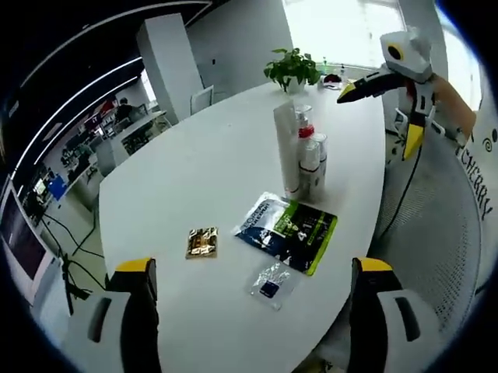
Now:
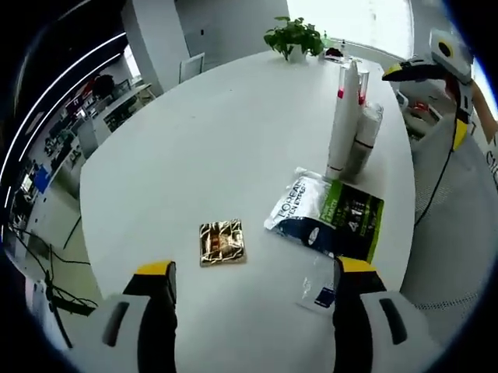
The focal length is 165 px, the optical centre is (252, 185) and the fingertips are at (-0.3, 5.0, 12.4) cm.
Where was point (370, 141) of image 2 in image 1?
[311, 166]
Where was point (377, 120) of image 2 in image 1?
[315, 148]
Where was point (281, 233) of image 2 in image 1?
[243, 238]
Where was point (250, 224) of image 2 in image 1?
[224, 231]
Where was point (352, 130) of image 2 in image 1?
[293, 159]
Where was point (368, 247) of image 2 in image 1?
[315, 254]
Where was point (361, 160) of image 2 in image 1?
[309, 183]
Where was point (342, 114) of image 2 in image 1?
[281, 147]
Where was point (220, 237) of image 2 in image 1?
[201, 239]
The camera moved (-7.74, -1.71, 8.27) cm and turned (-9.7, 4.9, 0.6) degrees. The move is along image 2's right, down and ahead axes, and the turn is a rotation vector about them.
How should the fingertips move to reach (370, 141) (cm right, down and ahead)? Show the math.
Same point in image 1: (311, 166)
Lens distortion: too large to triangulate
Estimated depth: about 16.1 cm
Right of the camera: about 14.7 cm
Down from the camera: about -5.6 cm
Offset = (right, down, depth) - fingertips = (14.7, -5.6, 16.1) - (-0.3, 5.0, 12.4) = (15.0, -10.6, 3.7) cm
Would closing now pinch that exact spot? no
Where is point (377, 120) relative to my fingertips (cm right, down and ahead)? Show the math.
Same point in image 1: (315, 148)
Lens distortion: too large to triangulate
Estimated depth: about 14.0 cm
Right of the camera: about 14.5 cm
Down from the camera: about -7.6 cm
Offset = (right, down, depth) - fingertips = (14.5, -7.6, 14.0) - (-0.3, 5.0, 12.4) = (14.8, -12.6, 1.6) cm
Would closing now pinch that exact spot? no
